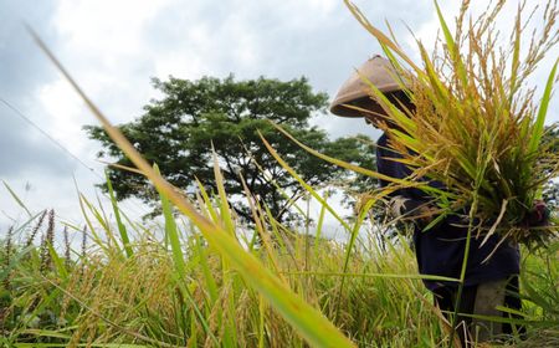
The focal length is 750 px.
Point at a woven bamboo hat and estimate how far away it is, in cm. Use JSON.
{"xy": [362, 87], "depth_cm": 291.4}
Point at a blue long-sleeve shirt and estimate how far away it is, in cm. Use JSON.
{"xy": [447, 236], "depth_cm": 314.1}
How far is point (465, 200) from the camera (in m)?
2.097
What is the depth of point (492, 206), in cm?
212.1
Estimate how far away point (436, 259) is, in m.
3.143
